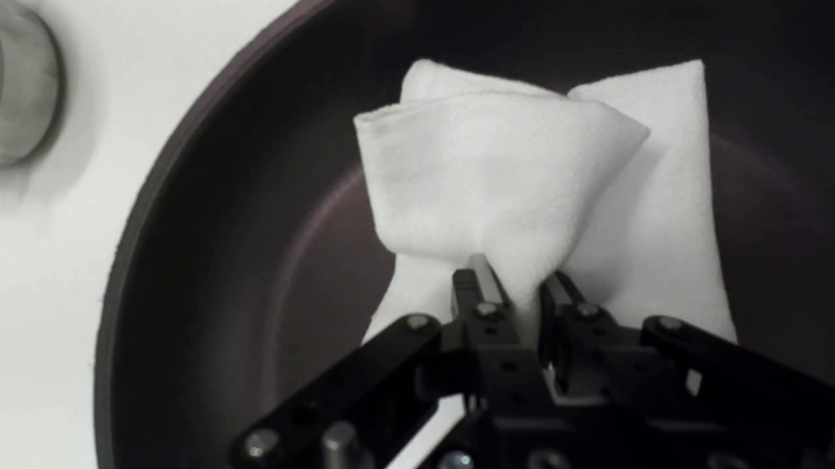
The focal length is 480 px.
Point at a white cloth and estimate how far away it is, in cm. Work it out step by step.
Location: (517, 174)
Edge pixels: (370, 200), (710, 200)
Size in the image = 710 − 370 = 340 px
Physical size ≈ 11.1 cm
Distance = focal length × physical size ÷ size in the image = 480 × 11.1 ÷ 340 = 15.7 cm
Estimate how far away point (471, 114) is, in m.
0.149
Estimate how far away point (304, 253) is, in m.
0.204
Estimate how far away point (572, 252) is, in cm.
14.9
